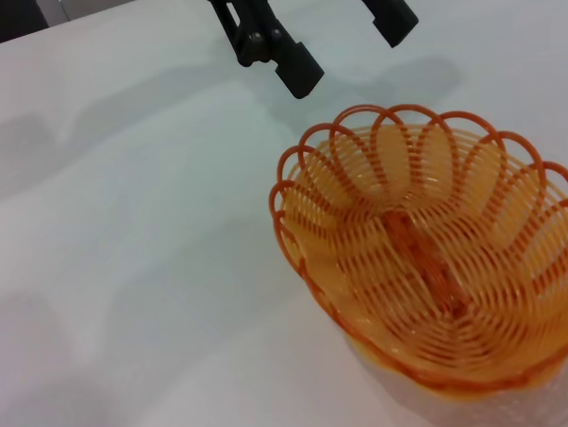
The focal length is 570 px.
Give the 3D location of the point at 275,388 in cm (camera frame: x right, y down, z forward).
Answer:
(-0.4, 8.6, 28.2)

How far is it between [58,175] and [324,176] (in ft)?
0.750

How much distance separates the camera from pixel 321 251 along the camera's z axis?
0.982ft

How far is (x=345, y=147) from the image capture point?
34.0 cm

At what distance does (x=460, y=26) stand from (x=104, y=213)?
1.140 ft

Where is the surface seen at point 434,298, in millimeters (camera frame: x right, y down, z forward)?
(73, 41, 279)

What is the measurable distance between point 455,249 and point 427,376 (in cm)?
8.2

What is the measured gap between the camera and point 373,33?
53.2 cm

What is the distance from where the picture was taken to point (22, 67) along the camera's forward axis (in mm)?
596

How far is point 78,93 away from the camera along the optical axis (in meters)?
0.535

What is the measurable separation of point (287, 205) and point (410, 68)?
0.240m

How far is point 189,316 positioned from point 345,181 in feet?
0.393

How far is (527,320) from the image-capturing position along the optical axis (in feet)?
0.853

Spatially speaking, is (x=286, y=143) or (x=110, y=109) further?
(x=110, y=109)

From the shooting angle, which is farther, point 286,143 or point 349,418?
point 286,143

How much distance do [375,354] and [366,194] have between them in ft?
0.382

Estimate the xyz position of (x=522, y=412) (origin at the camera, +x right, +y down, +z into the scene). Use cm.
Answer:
(10.5, 8.8, 25.5)

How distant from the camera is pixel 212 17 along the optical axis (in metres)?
0.612

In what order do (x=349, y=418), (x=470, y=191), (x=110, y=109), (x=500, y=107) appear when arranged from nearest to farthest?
(x=349, y=418)
(x=470, y=191)
(x=500, y=107)
(x=110, y=109)

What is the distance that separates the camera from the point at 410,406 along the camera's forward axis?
26.5 centimetres

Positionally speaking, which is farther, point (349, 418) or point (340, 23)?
point (340, 23)

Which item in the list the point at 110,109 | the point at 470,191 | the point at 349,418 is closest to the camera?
the point at 349,418

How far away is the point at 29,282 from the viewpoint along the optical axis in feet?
1.194
